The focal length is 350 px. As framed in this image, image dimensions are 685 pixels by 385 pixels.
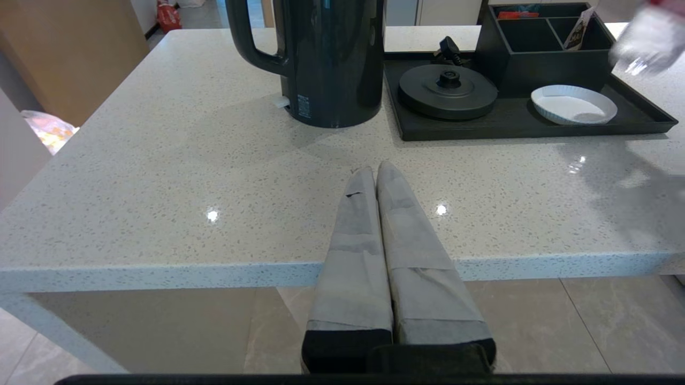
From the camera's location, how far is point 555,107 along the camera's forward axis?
0.485 meters

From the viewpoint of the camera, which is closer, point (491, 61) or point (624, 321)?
point (491, 61)

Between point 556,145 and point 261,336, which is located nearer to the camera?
point 556,145

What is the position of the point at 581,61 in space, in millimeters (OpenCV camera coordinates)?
(342, -197, 492)

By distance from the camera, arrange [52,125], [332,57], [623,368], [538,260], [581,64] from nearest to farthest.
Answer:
[538,260], [332,57], [581,64], [623,368], [52,125]

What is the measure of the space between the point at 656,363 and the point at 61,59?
2.768 m

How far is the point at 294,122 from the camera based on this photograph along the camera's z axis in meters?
0.471

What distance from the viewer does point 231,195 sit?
1.215 feet

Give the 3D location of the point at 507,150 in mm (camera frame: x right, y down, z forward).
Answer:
(204, -60, 429)

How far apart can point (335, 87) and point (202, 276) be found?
264mm

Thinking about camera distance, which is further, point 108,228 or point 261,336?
point 261,336

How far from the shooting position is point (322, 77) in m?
0.418

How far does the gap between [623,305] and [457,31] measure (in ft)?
3.653

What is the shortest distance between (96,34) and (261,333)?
2069 millimetres

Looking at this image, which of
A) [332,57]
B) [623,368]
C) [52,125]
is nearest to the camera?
[332,57]

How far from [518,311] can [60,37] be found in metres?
2.426

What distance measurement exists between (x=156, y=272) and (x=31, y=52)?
1.922 metres

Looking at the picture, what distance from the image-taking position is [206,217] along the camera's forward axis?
350 mm

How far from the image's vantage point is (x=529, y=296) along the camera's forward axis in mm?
1201

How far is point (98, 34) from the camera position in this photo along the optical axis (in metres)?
2.040

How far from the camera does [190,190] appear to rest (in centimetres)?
37.7

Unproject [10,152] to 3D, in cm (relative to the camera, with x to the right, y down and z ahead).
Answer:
(-132.9, -18.5, 136.7)

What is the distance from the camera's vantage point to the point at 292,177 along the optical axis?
39.1cm
